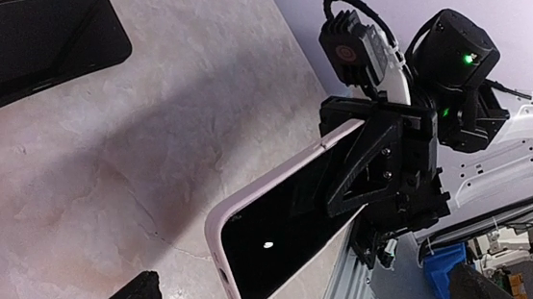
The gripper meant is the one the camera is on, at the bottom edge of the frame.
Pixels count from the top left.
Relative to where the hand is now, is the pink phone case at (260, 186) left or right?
left
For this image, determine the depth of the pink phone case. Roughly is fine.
17 centimeters
